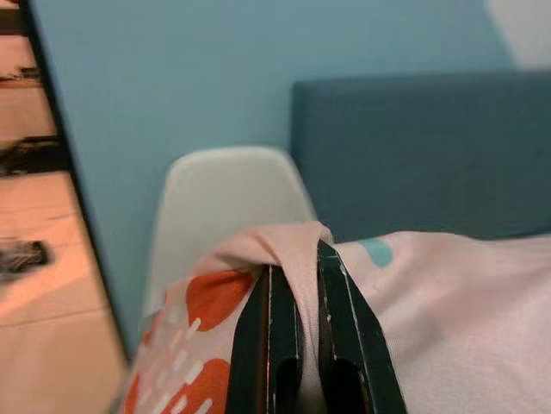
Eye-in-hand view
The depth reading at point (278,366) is 68 mm.
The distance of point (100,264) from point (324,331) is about 684 mm.
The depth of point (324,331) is 75 mm.
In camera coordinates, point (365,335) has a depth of 71 mm.
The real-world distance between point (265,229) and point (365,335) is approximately 51 mm.
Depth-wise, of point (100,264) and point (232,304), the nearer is point (232,304).
